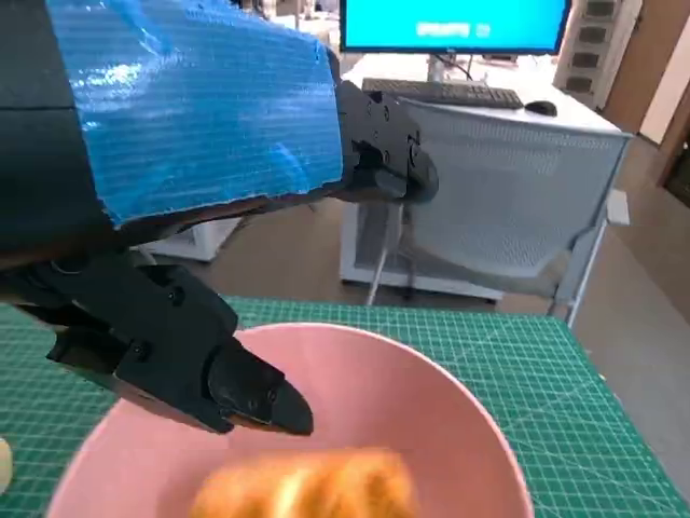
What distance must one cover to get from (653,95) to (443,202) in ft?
11.18

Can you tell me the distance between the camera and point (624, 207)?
0.96 metres

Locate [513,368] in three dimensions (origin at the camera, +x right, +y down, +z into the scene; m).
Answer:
(0.159, 0.100, 0.393)

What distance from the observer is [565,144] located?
2.831 ft

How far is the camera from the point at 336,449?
0.917 feet

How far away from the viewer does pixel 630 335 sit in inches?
60.36

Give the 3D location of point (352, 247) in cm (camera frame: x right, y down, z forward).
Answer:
(3.0, -5.0, 149.9)

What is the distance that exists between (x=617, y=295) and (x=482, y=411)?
73.56 inches

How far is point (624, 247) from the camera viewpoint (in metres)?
2.14

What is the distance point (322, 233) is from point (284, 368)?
1622 millimetres

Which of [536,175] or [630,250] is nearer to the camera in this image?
[536,175]

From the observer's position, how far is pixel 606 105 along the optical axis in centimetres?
396.2

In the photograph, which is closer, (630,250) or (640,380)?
(640,380)

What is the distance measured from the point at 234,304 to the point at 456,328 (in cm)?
23.2

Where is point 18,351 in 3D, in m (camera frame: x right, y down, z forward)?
(-0.284, 0.078, 0.366)

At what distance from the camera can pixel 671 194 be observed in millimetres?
2792

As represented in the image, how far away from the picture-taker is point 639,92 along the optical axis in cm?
349.1

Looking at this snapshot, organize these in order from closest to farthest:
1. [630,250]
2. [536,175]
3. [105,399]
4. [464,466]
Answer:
[464,466], [105,399], [536,175], [630,250]

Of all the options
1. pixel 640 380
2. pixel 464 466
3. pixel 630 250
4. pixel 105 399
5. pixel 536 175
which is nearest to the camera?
pixel 464 466

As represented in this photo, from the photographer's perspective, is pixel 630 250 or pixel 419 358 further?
pixel 630 250

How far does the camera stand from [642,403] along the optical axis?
4.125 feet

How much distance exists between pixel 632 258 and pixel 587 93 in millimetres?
2578

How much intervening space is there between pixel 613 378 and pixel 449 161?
3.113 ft
